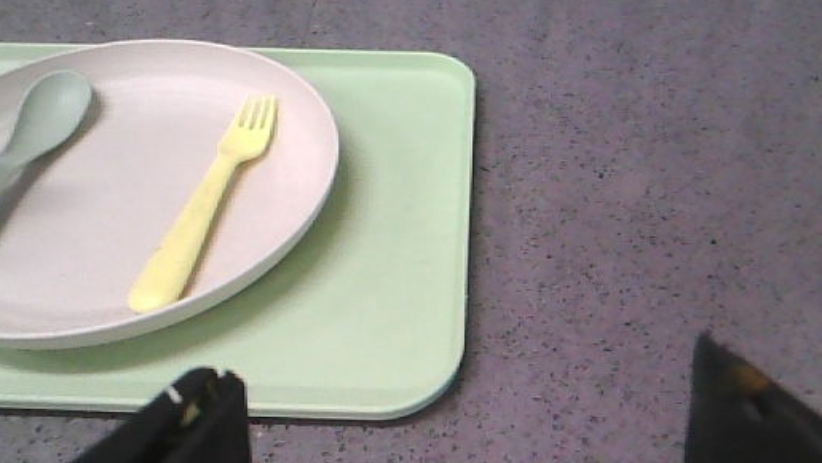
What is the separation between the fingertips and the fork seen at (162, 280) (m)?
0.285 m
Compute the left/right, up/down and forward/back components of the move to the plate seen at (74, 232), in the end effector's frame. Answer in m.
left by 0.191 m, down by 0.082 m and forward by 0.265 m
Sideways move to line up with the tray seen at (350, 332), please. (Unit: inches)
left by 1.9 in
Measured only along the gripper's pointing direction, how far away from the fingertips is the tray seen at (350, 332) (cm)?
20.8 cm
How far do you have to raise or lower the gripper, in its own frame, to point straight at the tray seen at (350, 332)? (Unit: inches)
down by 4.2 in
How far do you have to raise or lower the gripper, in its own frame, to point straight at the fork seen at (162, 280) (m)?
down by 0.092 m
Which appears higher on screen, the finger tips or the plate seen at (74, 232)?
the plate seen at (74, 232)
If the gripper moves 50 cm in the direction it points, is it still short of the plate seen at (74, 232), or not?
no
